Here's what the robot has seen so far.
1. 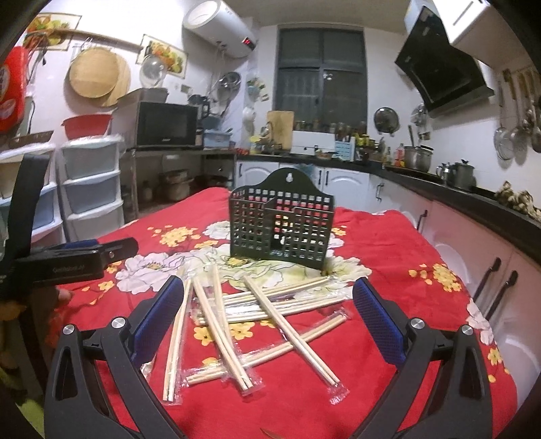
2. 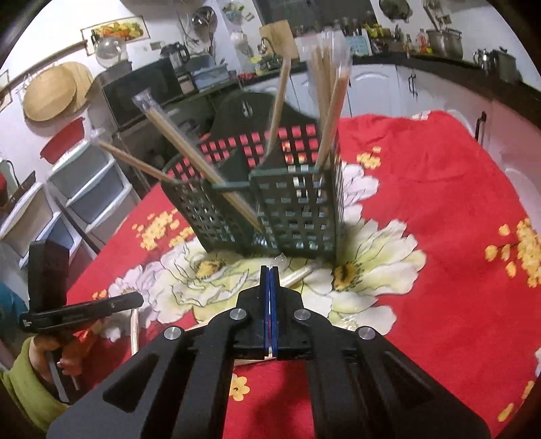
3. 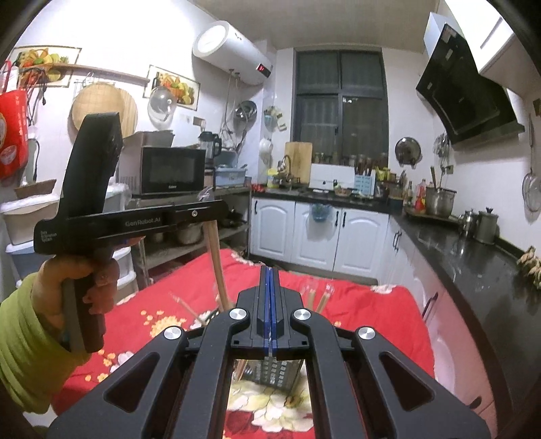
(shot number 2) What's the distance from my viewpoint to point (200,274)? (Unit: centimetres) 22.9
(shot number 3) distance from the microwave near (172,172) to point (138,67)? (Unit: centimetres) 92.6
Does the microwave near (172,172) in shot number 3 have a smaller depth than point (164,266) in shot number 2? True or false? False.
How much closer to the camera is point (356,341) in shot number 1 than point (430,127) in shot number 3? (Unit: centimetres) 135.4
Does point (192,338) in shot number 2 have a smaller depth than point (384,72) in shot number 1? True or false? True.
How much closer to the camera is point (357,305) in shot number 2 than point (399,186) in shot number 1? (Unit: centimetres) 71.6
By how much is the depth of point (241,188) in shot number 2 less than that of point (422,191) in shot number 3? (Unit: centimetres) 126.5
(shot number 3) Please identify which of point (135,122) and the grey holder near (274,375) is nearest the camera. grey holder near (274,375)
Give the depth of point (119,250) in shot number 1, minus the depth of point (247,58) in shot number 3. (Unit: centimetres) -130.1
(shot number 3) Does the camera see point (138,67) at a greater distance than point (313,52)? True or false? False.
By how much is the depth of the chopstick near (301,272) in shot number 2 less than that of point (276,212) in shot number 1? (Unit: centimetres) 14.4
